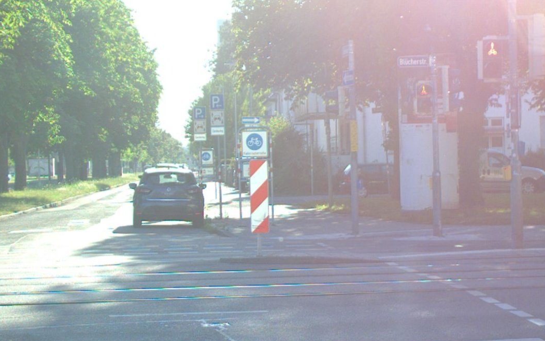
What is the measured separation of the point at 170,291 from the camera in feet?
63.2

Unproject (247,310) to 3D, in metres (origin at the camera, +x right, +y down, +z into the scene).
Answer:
(-0.23, 1.30, 16.67)

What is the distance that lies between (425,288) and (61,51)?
5128 cm

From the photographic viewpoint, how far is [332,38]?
4585 centimetres

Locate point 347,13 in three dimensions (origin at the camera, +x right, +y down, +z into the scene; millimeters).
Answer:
(1866, -3876, 44304)

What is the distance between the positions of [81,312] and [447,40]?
2434 cm

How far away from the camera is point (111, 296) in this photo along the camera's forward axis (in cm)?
1855

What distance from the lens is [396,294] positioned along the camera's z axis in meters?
18.0

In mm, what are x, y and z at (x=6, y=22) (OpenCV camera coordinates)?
(-8077, -4468, 54031)

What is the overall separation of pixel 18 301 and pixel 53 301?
40 centimetres

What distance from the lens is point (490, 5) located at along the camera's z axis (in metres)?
37.4

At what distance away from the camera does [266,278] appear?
69.2 ft

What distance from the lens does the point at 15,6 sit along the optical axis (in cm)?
5366

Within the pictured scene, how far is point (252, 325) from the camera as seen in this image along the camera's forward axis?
616 inches

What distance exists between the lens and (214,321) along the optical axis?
15736 millimetres
